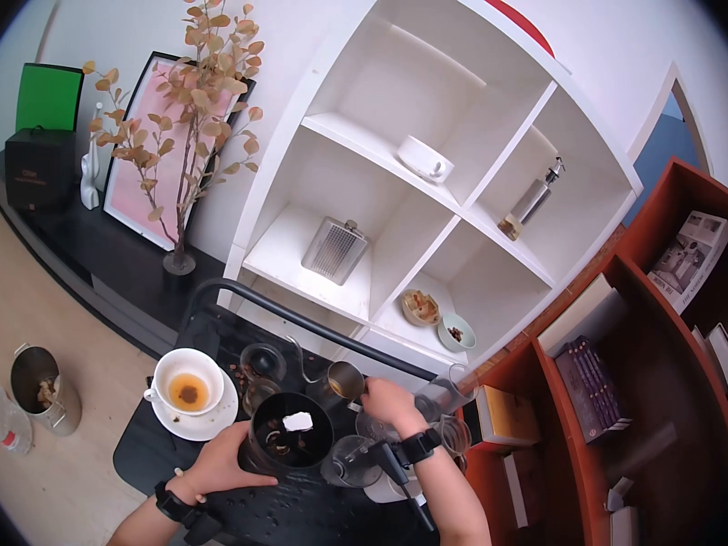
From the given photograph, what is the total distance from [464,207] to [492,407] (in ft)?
1.875

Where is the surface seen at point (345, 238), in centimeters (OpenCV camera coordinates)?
(-4.5, -8.2, 66.6)

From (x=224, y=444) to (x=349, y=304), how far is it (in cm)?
47.5

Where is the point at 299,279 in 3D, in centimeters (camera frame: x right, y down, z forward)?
(-16.1, 1.7, 68.4)

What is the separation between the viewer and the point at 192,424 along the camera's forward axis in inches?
12.56

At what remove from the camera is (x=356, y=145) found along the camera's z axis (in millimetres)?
460

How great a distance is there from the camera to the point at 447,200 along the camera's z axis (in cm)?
51.0

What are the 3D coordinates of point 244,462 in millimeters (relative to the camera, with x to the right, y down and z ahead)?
(-168, 267, 303)

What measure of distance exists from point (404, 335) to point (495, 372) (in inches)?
12.25

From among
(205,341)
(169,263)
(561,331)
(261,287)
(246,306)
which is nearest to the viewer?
(205,341)

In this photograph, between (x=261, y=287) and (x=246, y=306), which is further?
(x=261, y=287)

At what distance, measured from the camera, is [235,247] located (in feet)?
1.943

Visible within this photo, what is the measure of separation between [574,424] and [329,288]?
68.8 centimetres

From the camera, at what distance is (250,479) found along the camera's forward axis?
26.6cm

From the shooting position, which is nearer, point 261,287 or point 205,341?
point 205,341

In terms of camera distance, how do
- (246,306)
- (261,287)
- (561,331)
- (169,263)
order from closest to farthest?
(561,331) < (169,263) < (246,306) < (261,287)

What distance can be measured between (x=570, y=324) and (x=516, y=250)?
247mm

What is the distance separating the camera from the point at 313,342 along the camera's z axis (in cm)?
101.5

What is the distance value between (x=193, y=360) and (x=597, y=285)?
841 millimetres

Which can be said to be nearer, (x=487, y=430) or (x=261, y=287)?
(x=487, y=430)

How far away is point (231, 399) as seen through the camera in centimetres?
38.2

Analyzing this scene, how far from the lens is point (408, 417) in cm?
32.8

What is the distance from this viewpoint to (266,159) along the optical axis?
1.567 feet
